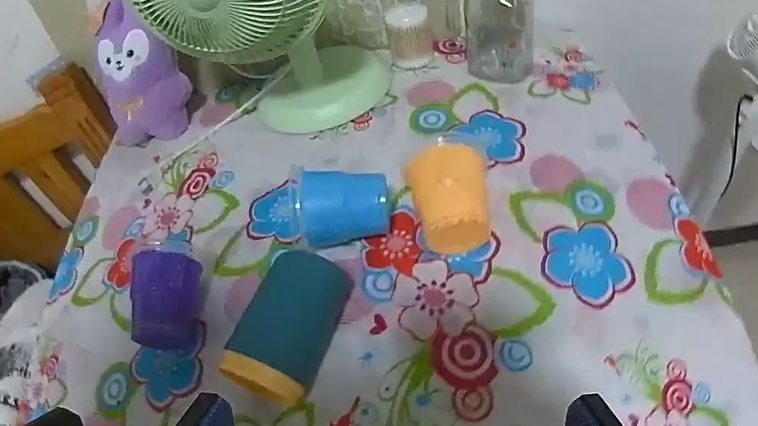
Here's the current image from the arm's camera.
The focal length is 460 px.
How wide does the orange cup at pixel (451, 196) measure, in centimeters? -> Around 6 centimeters across.
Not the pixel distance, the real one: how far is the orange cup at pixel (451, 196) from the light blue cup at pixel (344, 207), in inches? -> The distance is about 3 inches.
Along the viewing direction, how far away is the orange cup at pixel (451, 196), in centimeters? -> 35 centimeters or so.
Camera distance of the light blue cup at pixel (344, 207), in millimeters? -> Roughly 367 millimeters from the viewpoint.
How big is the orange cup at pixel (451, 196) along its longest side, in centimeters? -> close to 9 centimeters
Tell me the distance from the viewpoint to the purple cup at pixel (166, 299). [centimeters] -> Close to 35 centimeters.
